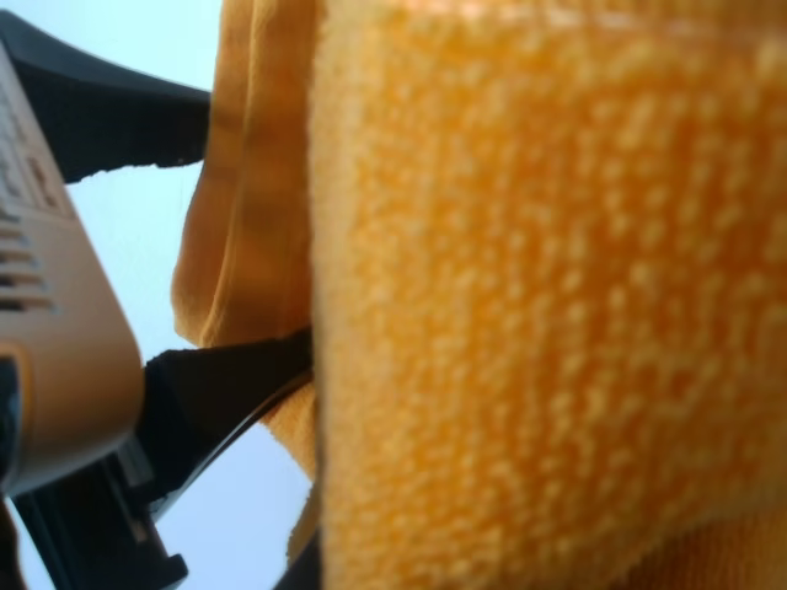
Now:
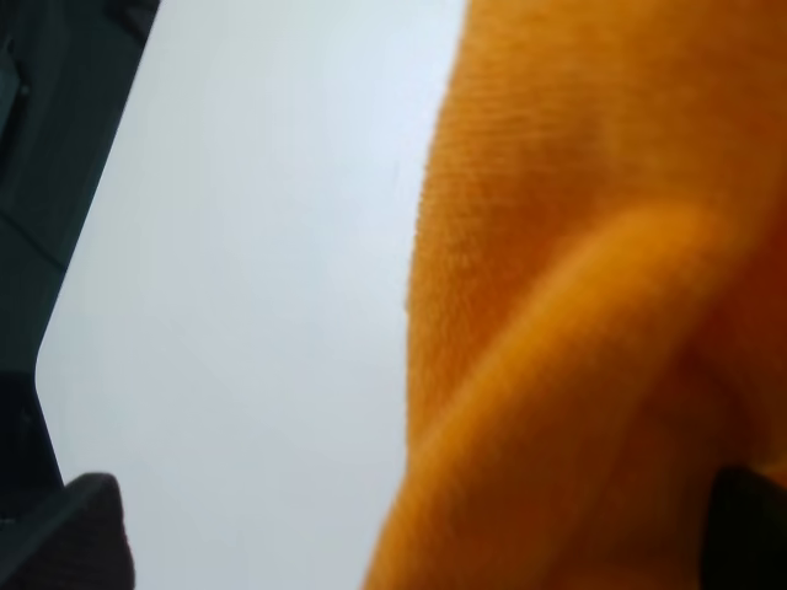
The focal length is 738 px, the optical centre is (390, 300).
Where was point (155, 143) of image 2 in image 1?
out of view
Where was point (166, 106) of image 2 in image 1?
out of view
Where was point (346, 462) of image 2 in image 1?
[189, 528]
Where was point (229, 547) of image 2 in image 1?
out of view
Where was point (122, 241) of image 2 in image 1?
out of view
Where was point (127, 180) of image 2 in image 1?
out of view
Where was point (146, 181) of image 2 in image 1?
out of view
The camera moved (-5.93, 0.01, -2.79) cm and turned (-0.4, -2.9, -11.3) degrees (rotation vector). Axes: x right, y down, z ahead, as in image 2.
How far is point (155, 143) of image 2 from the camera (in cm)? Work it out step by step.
Same point in image 1: out of view, so can't triangulate
Depth by eye: about 50.3 cm
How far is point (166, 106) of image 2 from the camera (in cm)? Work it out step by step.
Same point in image 1: out of view, so can't triangulate
Depth by eye: about 49.5 cm
